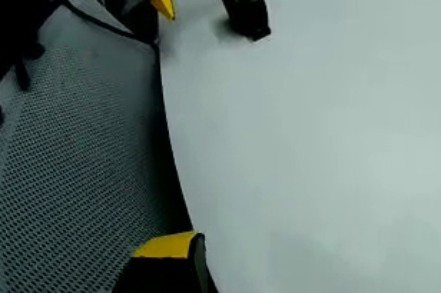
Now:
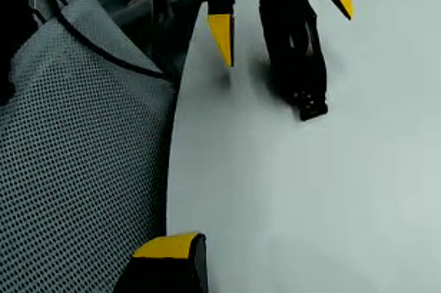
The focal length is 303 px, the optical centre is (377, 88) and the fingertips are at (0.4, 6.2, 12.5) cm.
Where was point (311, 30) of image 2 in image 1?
out of view
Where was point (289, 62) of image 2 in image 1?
[240, 9]
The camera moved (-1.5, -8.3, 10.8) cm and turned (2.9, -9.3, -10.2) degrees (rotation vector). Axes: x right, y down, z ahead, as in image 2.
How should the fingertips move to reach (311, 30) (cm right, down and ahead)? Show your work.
Match in image 1: out of view, so can't triangulate
Depth ≈ 24.7 cm
Right of the camera = (x - centre x) * depth / focal length = (311 - 377) * 24.7 / 303 = -5.4 cm
Down from the camera = (y - centre y) * depth / focal length = (30 - 88) * 24.7 / 303 = -4.7 cm
Offset = (right, down, depth) - fingertips = (-5.4, -4.7, 24.7) - (0.4, 6.2, 12.5) = (-5.8, -10.9, 12.2) cm
If I closed now, would that point be between the fingertips? no
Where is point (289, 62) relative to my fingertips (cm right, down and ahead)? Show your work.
Match in image 1: (240, 9)
Lens distortion: too large to triangulate
Depth ≈ 24.5 cm
Right of the camera ≈ -7.3 cm
Down from the camera ≈ -2.2 cm
Offset = (right, down, depth) - fingertips = (-7.3, -2.2, 24.5) - (0.4, 6.2, 12.5) = (-7.7, -8.4, 12.0) cm
If I closed now, would that point be between the fingertips? no
